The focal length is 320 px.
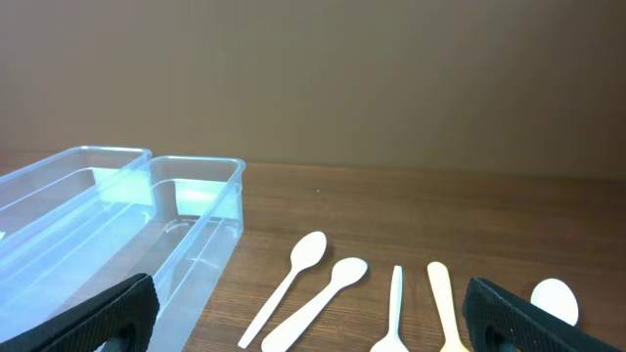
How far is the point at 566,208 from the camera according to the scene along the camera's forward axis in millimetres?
489

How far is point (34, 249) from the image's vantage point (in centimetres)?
38.3

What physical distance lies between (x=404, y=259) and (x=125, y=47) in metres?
0.605

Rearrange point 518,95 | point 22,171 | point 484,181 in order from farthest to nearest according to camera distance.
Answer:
point 484,181
point 518,95
point 22,171

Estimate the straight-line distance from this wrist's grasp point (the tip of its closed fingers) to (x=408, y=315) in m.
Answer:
0.258

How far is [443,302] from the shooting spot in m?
0.323

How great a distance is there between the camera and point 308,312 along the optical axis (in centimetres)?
31.2

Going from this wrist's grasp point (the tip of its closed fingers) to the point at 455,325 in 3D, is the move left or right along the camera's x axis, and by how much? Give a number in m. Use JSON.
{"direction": "right", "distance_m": 0.138}

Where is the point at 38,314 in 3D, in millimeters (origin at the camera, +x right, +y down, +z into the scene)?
(-266, 137, 309)

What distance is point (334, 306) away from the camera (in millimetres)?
321

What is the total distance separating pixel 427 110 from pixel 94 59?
63.7 centimetres

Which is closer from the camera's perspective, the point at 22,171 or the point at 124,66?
the point at 22,171

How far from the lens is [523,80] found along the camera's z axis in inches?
20.68

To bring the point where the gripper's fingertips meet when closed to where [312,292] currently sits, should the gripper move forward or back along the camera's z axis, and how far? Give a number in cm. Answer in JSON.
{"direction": "forward", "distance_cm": 24.2}

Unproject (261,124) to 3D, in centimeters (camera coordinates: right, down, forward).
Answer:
(-9.5, -9.8, 62.2)

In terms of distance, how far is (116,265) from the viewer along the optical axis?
0.374 m

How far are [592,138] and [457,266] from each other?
1.338 feet

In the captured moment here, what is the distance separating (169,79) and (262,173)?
25.3cm

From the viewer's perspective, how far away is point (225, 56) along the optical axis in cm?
57.0

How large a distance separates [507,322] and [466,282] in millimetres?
315

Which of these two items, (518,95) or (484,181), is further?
(484,181)

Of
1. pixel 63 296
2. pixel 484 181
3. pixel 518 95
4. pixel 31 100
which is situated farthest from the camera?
pixel 31 100

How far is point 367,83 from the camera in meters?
0.560

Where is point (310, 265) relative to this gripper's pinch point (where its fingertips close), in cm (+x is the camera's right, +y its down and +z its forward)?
(0.1, 7.0, 27.2)

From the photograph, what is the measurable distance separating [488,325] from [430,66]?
1.729ft

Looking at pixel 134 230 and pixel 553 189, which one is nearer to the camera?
pixel 134 230

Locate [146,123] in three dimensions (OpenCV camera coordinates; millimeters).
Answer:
(-340, -106, 655)
